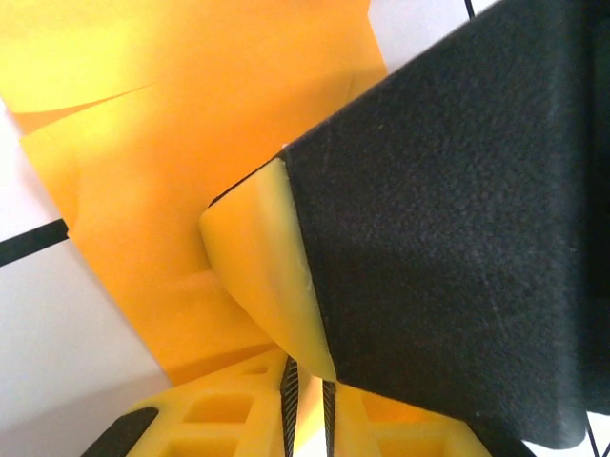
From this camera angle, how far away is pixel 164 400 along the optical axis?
6.6 centimetres

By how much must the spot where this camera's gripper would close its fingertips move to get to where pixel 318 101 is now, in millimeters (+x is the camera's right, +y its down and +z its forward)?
(3, -69, 8)

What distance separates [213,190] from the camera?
3.40 inches

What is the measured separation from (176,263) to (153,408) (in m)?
0.03

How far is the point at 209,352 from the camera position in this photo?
85mm

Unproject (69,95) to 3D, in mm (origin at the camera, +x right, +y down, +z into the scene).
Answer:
(-45, -26, 72)

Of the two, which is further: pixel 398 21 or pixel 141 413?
pixel 398 21

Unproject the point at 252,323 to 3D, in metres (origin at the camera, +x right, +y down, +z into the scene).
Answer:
(-0.012, 0.022, 0.091)

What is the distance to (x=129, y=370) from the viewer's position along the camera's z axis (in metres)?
0.08

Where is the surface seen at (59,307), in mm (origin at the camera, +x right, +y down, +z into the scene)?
(-46, 15, 71)

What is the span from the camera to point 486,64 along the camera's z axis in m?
0.04

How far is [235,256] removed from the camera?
6.7 cm

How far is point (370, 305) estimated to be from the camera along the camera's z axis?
49 millimetres

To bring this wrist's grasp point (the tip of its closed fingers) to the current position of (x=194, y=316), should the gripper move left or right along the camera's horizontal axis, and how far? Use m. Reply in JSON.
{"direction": "left", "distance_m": 0.025}

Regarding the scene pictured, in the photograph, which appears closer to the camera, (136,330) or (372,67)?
(136,330)

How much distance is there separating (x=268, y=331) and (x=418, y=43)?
10.7cm

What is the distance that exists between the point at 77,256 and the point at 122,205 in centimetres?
1.3

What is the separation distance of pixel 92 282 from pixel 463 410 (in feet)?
0.23

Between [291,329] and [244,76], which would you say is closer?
[291,329]

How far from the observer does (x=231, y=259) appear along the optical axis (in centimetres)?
7.0

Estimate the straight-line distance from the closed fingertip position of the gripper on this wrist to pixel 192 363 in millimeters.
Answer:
28

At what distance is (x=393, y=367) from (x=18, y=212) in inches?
2.74

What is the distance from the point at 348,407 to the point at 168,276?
45 mm

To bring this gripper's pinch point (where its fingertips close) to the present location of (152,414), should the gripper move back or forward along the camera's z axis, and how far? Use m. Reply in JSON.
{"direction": "back", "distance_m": 0.032}

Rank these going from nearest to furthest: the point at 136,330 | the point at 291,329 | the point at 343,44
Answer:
the point at 291,329 → the point at 136,330 → the point at 343,44

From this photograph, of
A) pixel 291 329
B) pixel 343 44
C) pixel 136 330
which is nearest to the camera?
pixel 291 329

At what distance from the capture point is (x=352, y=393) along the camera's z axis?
2.68 inches
